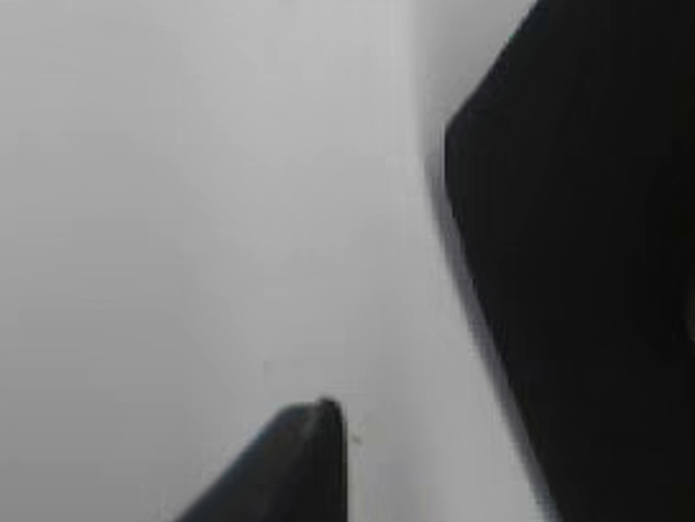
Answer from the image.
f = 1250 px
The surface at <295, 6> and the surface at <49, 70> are 6.0 cm apart.
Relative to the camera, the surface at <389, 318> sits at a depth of 28.0 cm.
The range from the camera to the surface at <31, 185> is 28.6 cm.
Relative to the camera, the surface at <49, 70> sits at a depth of 29.9 cm.
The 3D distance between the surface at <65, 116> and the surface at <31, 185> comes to 1.9 cm.
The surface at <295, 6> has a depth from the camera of 31.5 cm.
